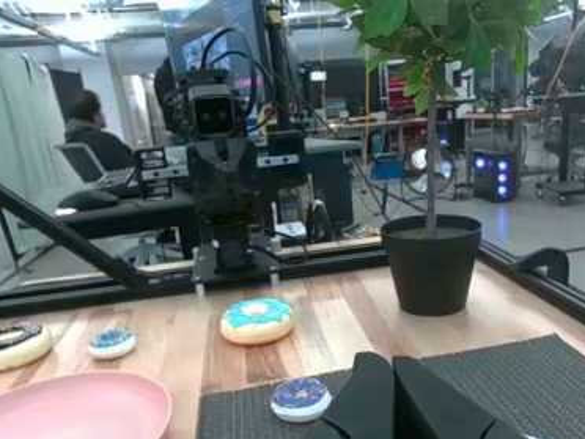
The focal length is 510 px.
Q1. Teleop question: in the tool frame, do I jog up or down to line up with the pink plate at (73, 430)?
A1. Down.

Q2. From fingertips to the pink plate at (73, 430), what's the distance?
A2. Approximately 39.9 centimetres.

